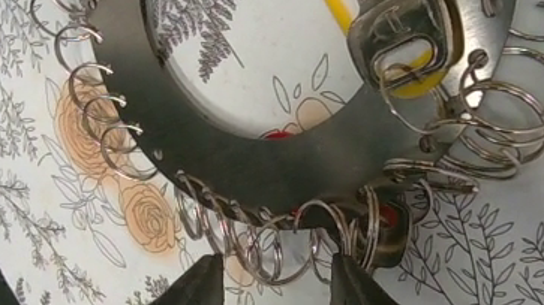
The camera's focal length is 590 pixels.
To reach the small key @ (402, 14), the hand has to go right.
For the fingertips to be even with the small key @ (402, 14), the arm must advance 1.4 in.
